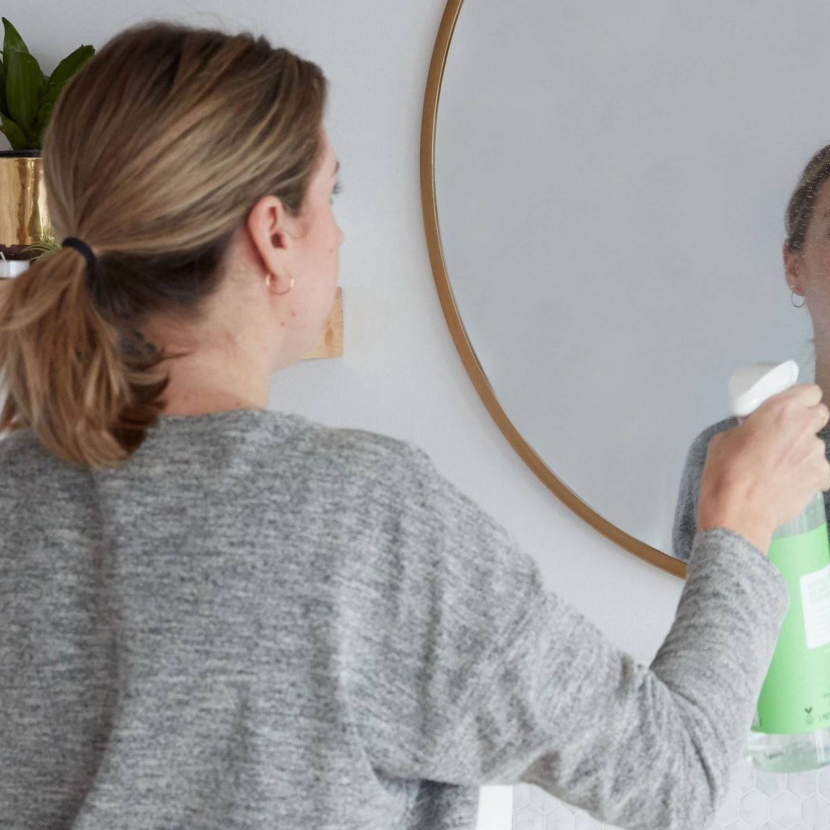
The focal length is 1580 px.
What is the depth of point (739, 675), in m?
1.203
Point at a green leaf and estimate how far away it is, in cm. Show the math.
Position in the image: (22, 88)
Edge pixels: (20, 51), (25, 129)
Span in the image = sqrt((25 - 20)^2 + (129 - 51)^2) = 78 px
Real span ≈ 8.9 cm
Distance = focal length * real span / span in the image = 1580 * 8.9 / 78 = 180.3 cm
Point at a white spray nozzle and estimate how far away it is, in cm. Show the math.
Position in the image: (759, 385)
Edge pixels: (729, 402), (797, 364)
Span in the image = sqrt((797 - 729)^2 + (402 - 364)^2) = 78 px
Real span ≈ 6.6 cm
Distance = focal length * real span / span in the image = 1580 * 6.6 / 78 = 133.7 cm
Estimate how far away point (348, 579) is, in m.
1.133
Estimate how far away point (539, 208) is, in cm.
181.0
